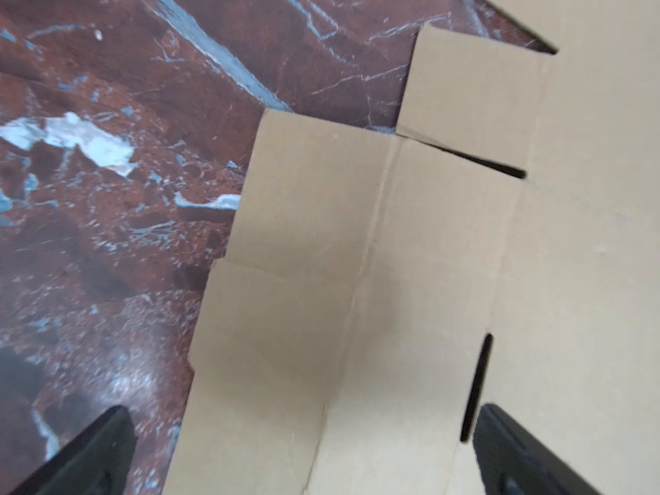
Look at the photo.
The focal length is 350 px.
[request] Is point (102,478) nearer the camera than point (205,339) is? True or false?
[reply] True
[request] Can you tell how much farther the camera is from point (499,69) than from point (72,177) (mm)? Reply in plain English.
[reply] Looks like 29 mm.
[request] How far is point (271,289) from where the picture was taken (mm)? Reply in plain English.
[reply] 132 mm, roughly.
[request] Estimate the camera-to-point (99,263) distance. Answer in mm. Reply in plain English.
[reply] Approximately 120 mm.
